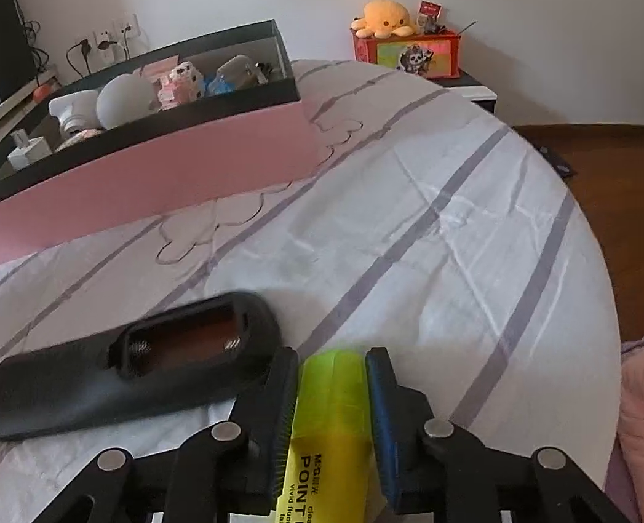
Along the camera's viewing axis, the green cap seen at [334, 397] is 10.1 cm out.
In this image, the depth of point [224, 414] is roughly 11.6 cm.
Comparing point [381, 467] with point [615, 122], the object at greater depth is point [615, 122].
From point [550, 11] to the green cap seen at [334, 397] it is 174.8 cm.
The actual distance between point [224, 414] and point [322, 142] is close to 17.5 cm.
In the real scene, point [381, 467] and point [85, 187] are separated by 20.9 cm, point to point.
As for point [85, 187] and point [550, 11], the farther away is point [550, 11].
